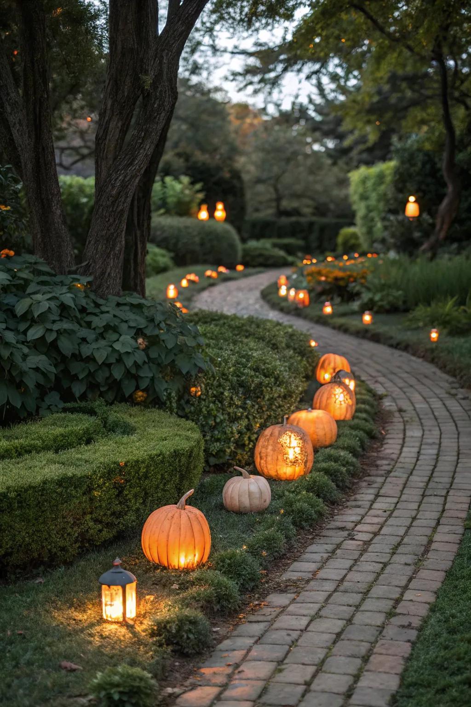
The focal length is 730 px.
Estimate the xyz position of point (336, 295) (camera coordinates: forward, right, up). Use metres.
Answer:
(16.28, 2.23, 1.29)

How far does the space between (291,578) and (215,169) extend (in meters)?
25.6

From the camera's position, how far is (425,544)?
491 centimetres

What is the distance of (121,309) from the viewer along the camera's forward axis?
21.0 ft

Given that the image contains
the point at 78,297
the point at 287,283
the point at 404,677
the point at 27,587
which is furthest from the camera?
the point at 287,283

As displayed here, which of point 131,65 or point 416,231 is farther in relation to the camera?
point 416,231

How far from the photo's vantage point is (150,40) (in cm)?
653

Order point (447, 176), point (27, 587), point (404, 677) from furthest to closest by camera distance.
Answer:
point (447, 176) → point (27, 587) → point (404, 677)

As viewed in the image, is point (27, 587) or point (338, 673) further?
point (27, 587)

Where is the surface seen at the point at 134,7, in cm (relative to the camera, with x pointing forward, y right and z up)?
(648, -90, 306)

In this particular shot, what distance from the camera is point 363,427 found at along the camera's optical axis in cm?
760

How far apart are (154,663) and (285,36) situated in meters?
8.20

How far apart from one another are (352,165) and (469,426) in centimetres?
3122

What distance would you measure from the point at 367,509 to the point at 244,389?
1.77 m

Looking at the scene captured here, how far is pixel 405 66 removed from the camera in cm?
1333

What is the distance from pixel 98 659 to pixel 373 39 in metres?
11.5

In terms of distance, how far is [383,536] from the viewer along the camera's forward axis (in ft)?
16.7

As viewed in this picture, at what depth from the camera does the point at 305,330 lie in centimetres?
1345

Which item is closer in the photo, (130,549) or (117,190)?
(130,549)

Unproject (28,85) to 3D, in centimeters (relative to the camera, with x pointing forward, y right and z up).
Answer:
(648, -183, 237)

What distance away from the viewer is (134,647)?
11.3ft

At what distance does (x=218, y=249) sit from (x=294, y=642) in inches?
830

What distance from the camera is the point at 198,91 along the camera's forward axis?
28328mm
